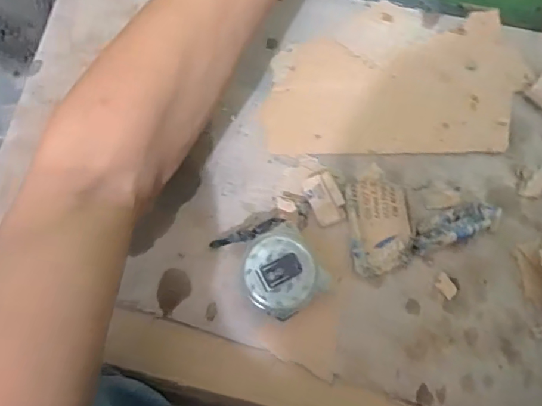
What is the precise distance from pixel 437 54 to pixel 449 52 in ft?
0.040

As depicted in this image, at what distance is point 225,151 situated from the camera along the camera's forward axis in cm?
41.2

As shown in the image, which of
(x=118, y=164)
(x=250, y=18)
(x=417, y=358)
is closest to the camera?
(x=118, y=164)

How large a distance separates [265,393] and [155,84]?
245 mm

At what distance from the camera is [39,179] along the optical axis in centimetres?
27.6

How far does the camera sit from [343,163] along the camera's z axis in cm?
41.0

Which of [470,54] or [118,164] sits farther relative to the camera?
[470,54]

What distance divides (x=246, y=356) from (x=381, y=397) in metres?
0.110

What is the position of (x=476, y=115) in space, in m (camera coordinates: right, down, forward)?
(0.184, -0.078, 0.419)

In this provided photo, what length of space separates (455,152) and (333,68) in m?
0.132

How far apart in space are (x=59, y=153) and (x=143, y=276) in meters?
0.139

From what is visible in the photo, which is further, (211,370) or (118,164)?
(211,370)

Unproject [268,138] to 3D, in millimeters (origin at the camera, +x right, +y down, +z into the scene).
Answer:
(-2, -57, 415)

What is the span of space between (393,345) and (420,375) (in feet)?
0.101

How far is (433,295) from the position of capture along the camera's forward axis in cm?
38.3

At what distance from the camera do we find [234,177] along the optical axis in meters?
0.409

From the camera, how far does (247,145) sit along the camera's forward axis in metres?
0.414

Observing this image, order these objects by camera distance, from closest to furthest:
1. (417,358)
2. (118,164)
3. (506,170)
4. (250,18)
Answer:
(118,164)
(250,18)
(417,358)
(506,170)

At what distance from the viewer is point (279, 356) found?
373 mm

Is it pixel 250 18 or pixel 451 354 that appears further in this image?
pixel 451 354

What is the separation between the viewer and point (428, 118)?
0.418 meters

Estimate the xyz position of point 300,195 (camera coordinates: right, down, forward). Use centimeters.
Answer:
(2.5, -0.6, 39.5)

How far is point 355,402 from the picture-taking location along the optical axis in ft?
1.205
